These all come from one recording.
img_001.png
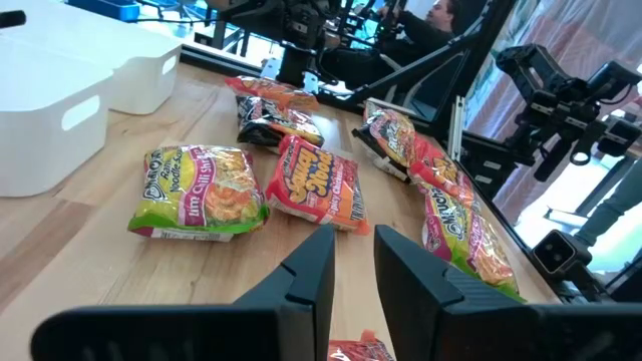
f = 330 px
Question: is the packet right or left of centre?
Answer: Left.

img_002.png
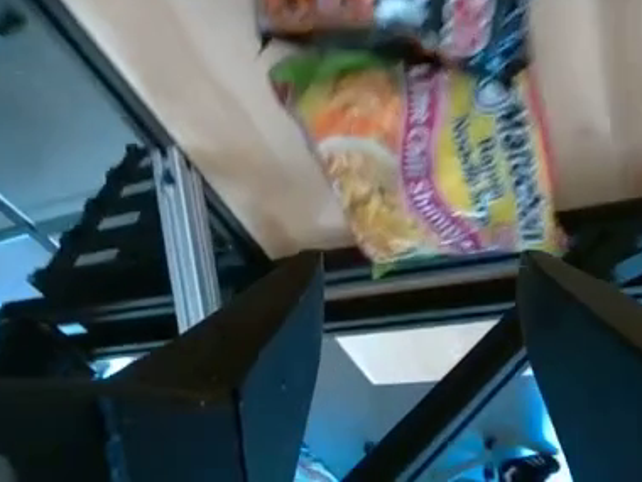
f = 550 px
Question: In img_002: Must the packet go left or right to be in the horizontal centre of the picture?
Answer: Left.

